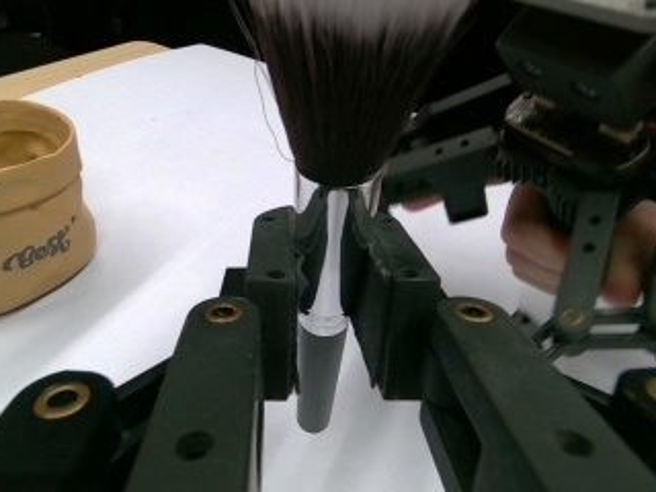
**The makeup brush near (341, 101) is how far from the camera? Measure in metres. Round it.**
0.07 metres from the camera.

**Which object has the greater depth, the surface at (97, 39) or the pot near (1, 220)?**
It would be the surface at (97, 39).

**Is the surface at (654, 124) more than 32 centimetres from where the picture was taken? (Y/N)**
N

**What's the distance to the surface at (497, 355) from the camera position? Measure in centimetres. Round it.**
Looks like 6 centimetres.

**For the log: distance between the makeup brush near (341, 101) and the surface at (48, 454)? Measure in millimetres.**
About 60 millimetres apart.

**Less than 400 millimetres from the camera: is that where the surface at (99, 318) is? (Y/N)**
Y

